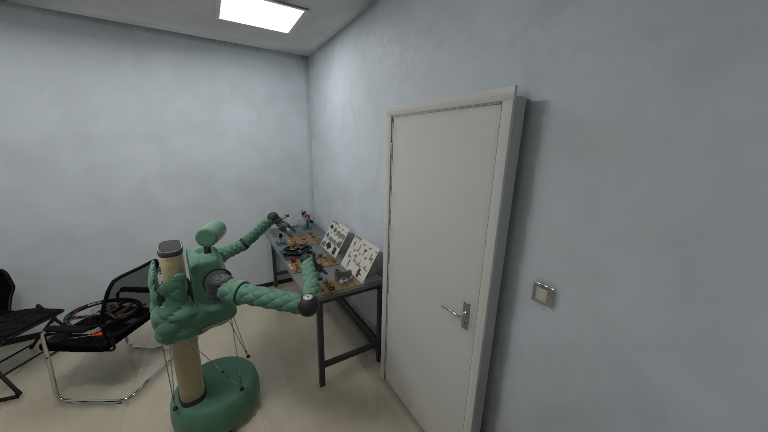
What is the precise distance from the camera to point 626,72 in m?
0.856

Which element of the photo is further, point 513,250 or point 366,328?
point 366,328

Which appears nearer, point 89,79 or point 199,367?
point 199,367

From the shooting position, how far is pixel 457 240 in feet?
4.584

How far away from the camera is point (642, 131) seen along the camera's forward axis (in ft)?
2.755

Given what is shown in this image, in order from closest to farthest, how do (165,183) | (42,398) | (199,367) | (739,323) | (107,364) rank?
1. (739,323)
2. (199,367)
3. (42,398)
4. (107,364)
5. (165,183)

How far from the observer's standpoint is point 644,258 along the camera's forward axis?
86.8 centimetres

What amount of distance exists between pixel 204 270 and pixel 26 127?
225.7cm

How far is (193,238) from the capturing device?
3.086m

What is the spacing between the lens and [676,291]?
32.07 inches

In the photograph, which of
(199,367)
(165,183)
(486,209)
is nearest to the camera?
(486,209)

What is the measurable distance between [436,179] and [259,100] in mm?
2577

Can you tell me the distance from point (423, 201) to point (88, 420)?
2.637 m

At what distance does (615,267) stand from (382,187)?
1.511 meters

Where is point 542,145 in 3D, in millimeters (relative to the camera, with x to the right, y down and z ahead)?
(619, -275, 1095)

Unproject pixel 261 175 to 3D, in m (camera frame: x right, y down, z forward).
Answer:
(-1.442, -0.477, 3.302)

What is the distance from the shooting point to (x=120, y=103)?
255.1cm

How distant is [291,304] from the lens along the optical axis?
4.815 ft

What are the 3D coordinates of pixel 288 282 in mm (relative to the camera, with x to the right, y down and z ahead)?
(-1281, 892, 3761)

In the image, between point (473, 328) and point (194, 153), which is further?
point (194, 153)

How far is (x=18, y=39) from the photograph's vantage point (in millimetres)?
2179

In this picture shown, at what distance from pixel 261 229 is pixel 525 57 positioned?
6.979 feet

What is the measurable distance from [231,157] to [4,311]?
2143 mm
